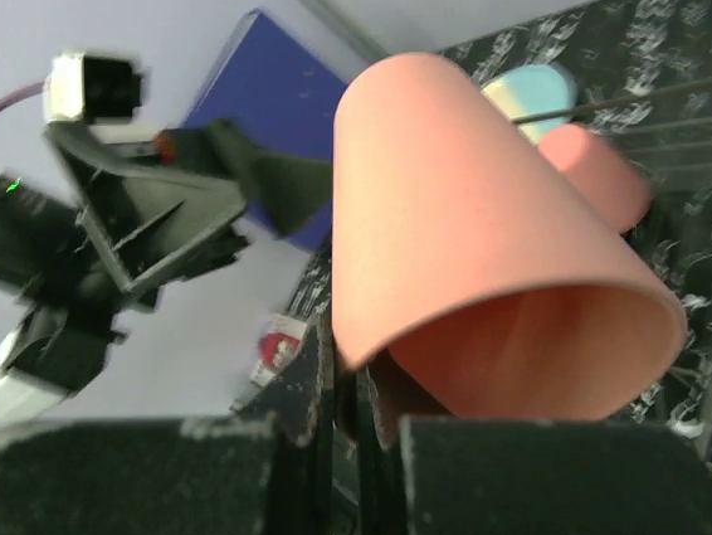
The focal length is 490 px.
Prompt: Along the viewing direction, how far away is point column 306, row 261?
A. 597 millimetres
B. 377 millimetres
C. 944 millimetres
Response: C

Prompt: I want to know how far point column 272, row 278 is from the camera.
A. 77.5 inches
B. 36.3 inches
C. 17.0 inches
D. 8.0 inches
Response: B

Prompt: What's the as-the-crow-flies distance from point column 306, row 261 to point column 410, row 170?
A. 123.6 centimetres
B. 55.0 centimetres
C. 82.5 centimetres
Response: C

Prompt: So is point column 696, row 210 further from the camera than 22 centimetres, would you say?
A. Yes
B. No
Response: A

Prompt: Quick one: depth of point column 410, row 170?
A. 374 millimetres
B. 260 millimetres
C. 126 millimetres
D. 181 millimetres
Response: C

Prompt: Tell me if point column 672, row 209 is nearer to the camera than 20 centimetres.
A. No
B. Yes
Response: A

